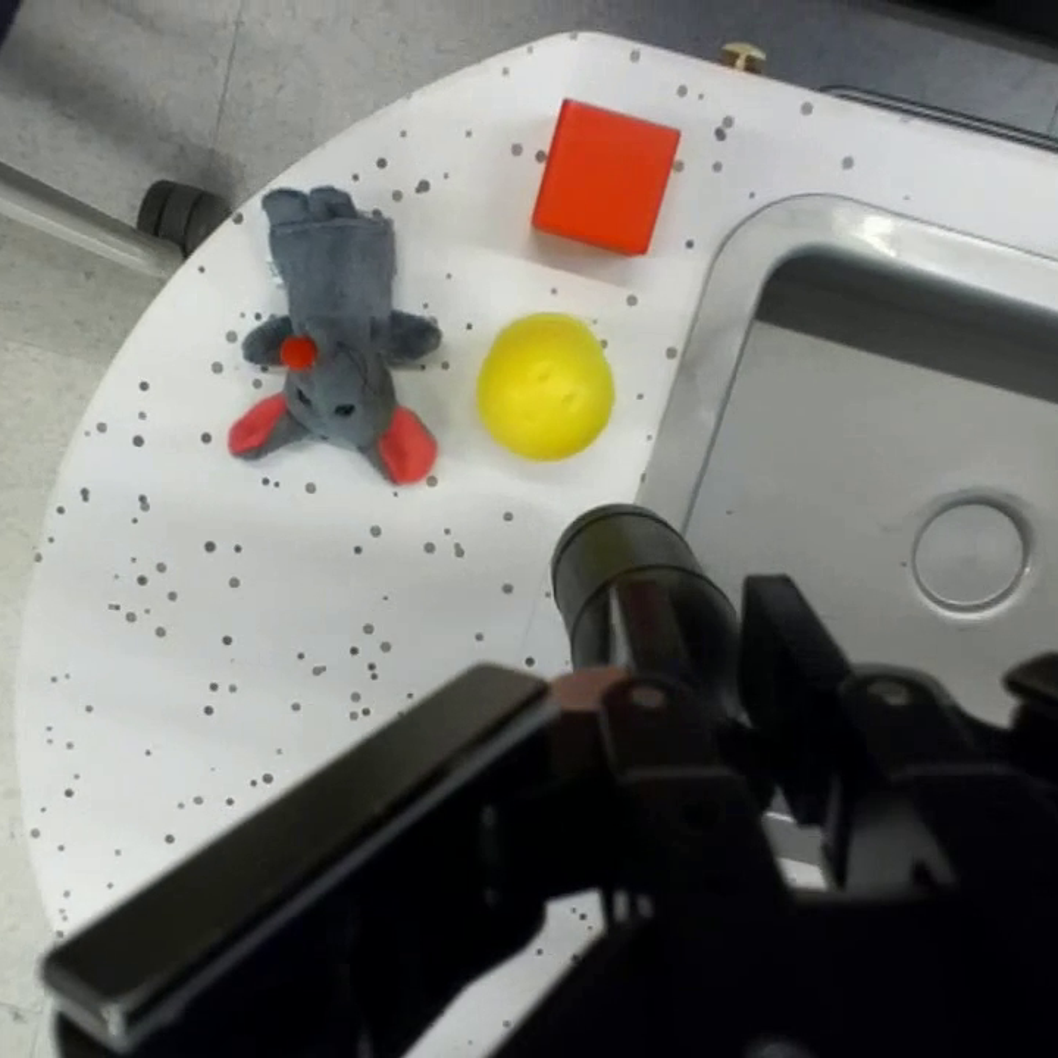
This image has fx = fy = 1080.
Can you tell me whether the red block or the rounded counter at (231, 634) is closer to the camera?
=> red block
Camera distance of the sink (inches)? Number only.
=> 11.0
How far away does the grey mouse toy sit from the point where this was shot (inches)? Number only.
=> 9.8
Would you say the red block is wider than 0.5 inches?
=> yep
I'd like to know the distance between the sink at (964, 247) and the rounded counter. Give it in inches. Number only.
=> 8.8
